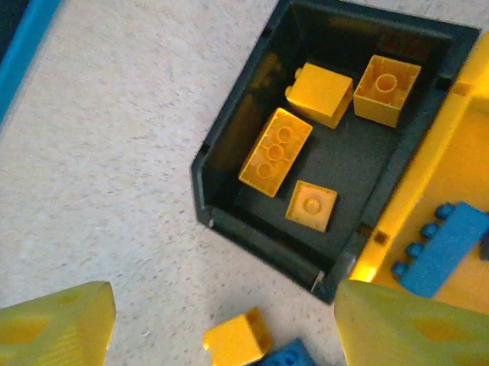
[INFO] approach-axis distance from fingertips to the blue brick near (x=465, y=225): 0.094 m
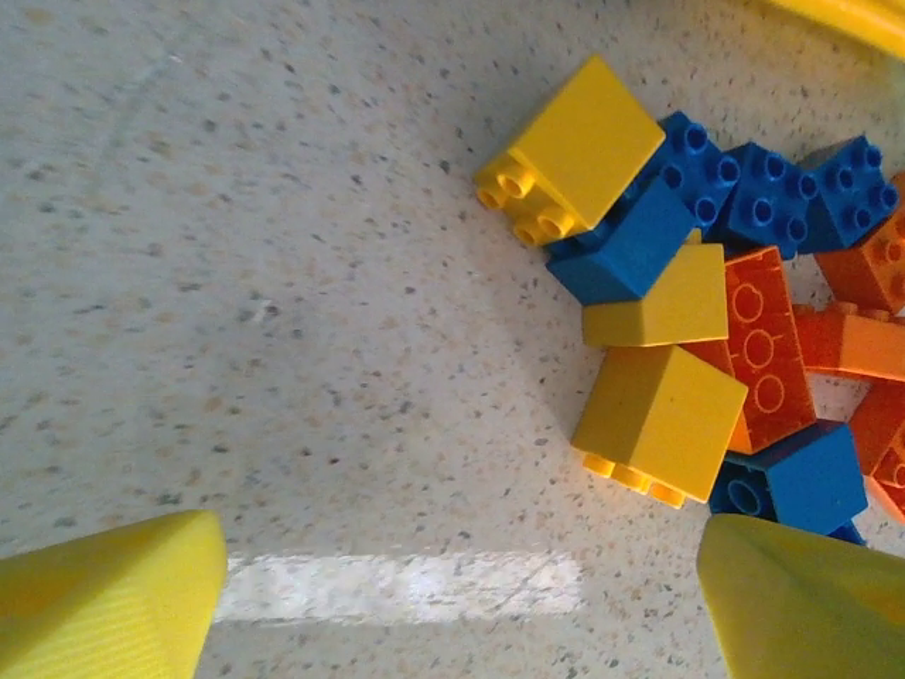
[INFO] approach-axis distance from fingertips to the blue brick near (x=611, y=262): 0.079 m
